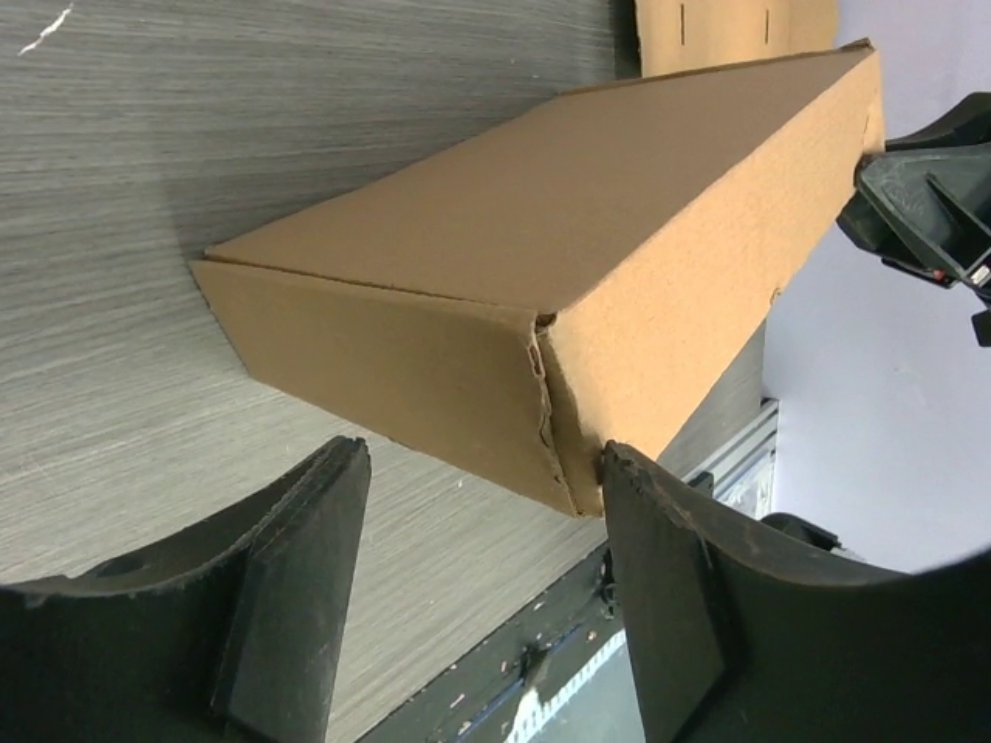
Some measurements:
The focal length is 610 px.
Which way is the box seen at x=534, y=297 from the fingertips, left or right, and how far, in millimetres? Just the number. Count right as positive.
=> 12
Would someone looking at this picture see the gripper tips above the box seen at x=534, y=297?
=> no
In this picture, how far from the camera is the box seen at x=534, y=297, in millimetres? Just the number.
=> 133
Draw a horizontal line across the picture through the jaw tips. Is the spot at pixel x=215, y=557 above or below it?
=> below
